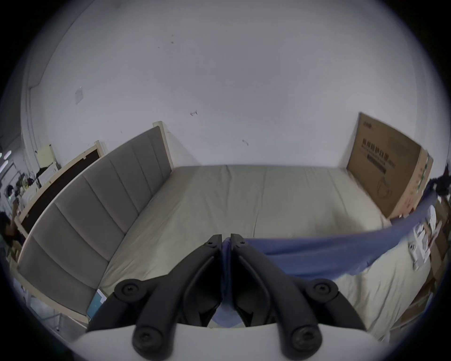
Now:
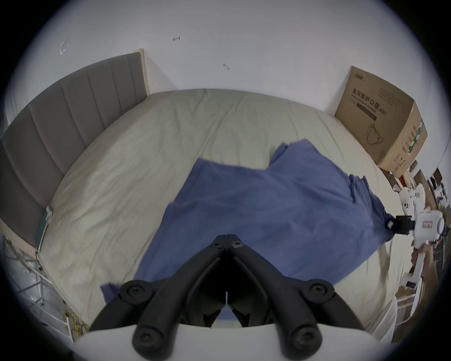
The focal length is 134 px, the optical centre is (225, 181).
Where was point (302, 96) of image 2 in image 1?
[316, 158]
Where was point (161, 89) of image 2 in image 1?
[184, 163]
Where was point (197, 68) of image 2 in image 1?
[217, 145]
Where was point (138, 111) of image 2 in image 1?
[169, 198]
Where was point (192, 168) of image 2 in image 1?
hidden
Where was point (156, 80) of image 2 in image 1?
[178, 154]
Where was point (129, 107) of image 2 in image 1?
[157, 186]
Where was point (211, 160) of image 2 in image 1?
hidden
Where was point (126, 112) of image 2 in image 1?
[155, 193]
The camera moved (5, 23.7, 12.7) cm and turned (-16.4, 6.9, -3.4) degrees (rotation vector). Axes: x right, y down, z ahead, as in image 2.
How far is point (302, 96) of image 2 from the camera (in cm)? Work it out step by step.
Match in image 1: (316, 158)
Lens distortion: too large to triangulate
Estimated depth ≈ 74.3 cm
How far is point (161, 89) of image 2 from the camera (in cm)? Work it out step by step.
Match in image 1: (184, 163)
Lens distortion: too large to triangulate
Estimated depth ≈ 76.8 cm
